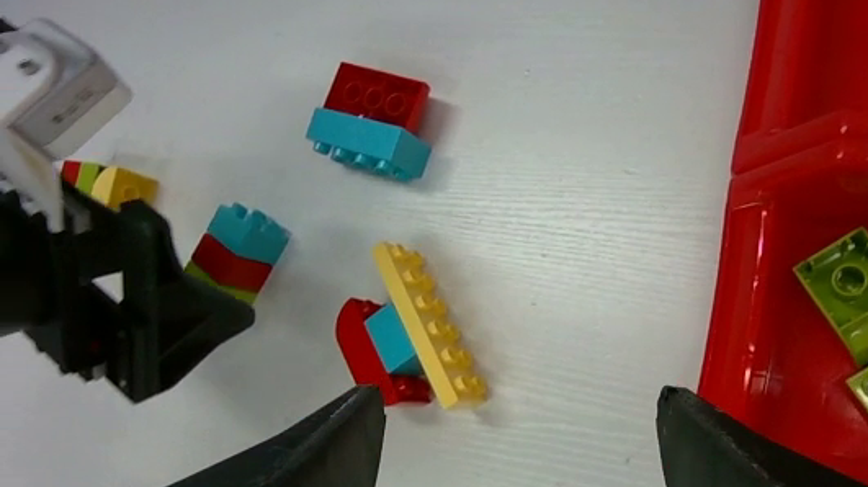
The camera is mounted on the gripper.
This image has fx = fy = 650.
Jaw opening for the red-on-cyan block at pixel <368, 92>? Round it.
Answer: ~3 centimeters.
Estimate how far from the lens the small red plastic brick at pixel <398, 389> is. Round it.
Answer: ~32 centimeters.
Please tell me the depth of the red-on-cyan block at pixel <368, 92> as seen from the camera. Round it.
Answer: ~37 centimeters.
